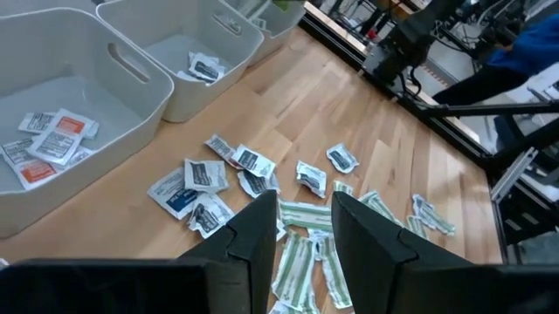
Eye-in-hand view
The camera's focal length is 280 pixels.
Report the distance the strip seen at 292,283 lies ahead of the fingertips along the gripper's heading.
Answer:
Around 145mm to go.
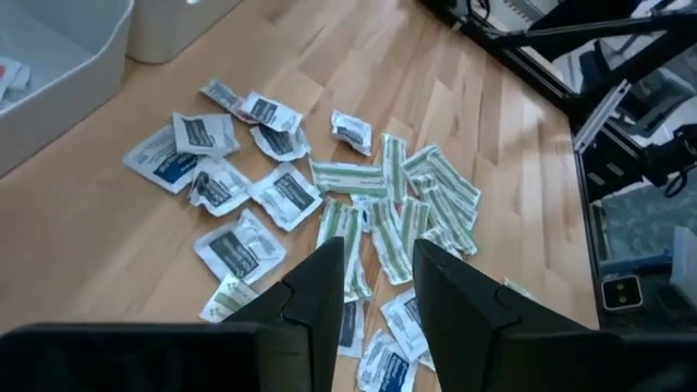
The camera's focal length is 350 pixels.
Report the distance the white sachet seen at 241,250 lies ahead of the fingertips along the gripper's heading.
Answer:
Around 144mm to go.
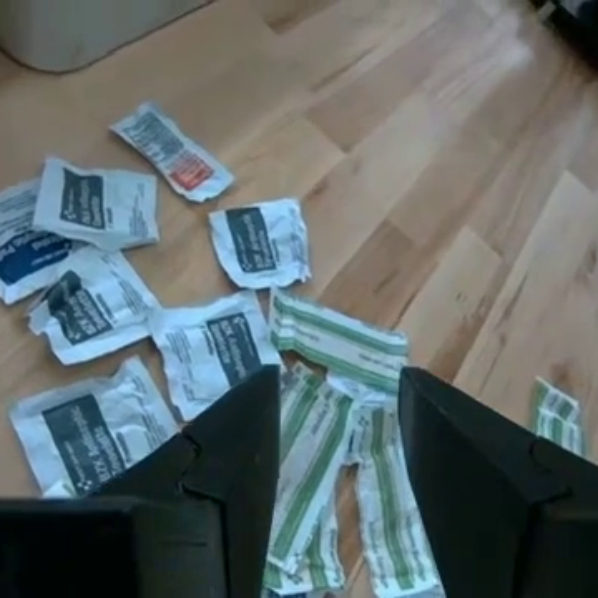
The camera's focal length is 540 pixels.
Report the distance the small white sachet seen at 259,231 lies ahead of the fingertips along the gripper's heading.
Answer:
Around 184mm to go.
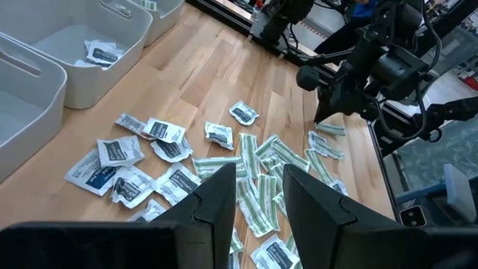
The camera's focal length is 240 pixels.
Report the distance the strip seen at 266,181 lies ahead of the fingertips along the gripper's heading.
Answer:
Around 245mm to go.
